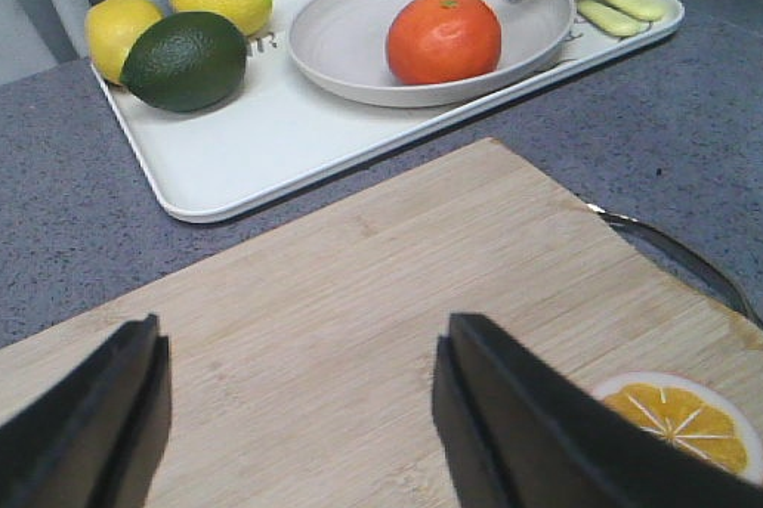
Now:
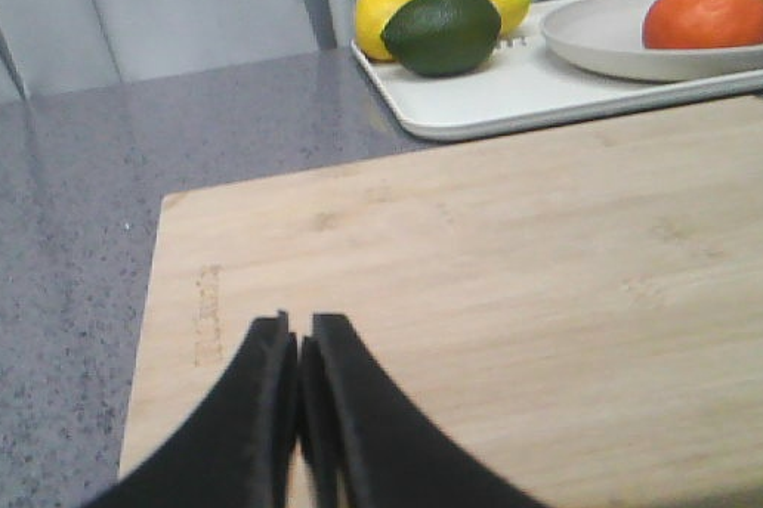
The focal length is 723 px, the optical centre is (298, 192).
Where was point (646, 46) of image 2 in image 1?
[393, 73]
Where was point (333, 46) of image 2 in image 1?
[72, 57]
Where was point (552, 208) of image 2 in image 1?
[325, 354]
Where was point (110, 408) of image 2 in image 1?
out of view
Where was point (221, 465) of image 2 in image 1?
on the gripper
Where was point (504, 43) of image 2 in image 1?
[255, 45]
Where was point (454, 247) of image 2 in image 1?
[235, 440]
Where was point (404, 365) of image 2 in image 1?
out of view
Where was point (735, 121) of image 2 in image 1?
[479, 183]
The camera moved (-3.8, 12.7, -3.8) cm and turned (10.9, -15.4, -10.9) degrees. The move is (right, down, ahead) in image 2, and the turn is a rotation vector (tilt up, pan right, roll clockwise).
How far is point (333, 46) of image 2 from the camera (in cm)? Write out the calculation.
Same point in image 1: (72, 57)
Lens distortion: small
With the camera's turn undone = (72, 57) rotated by (-10.9, 15.4, 10.9) degrees = (290, 179)
Parallax in y = 179 - 46 = 133 px
Pixels from centre = 179 - 192 = -13 px
Depth = (focal length × move down - pixels from centre × move ahead) / parallax = (723 × 12.7 - (-13) × (-3.8)) / 133 = (9182.1 - 49.4) / 133 = 9132.7 / 133 = 68.7 cm
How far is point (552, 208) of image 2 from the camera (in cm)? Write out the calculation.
Same point in image 1: (325, 354)
Lens distortion: small
With the camera's turn undone = (325, 354) rotated by (-10.9, 15.4, 10.9) degrees = (485, 540)
Parallax in y = 540 - 208 = 332 px
Pixels from centre = 540 - 192 = 348 px
Depth = (focal length × move down - pixels from centre × move ahead) / parallax = (723 × 12.7 - 348 × (-3.8)) / 332 = (9182.1 - (-1322.4)) / 332 = 10504.5 / 332 = 31.6 cm
